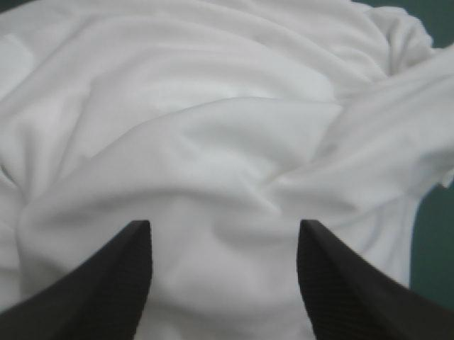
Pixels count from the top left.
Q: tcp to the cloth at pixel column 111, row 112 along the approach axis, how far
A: The cloth at pixel column 111, row 112 is 9.5cm ahead.
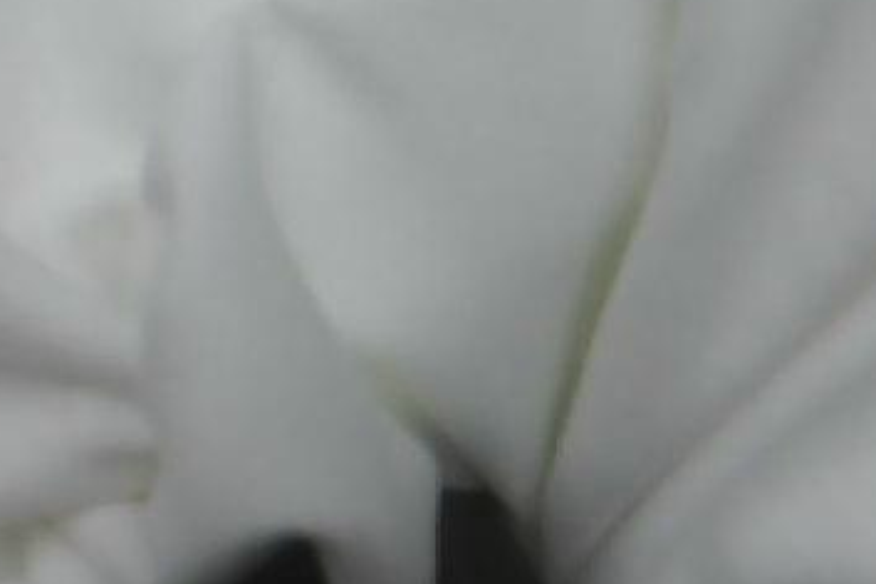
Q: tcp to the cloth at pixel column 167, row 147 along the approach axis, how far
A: The cloth at pixel column 167, row 147 is 0.9cm ahead.
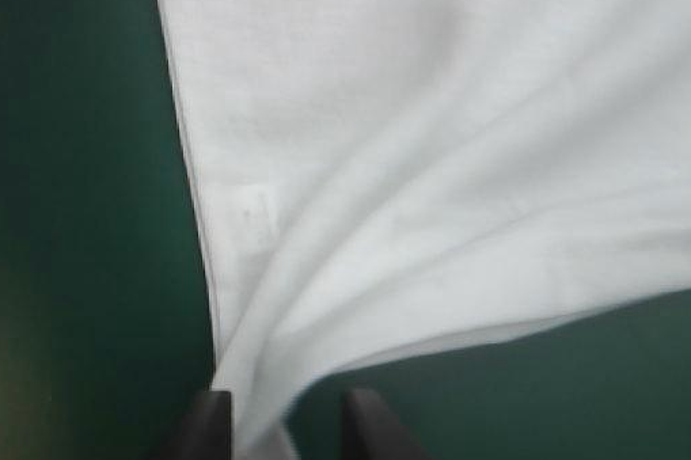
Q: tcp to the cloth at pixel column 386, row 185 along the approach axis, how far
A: The cloth at pixel column 386, row 185 is 8.0cm ahead.
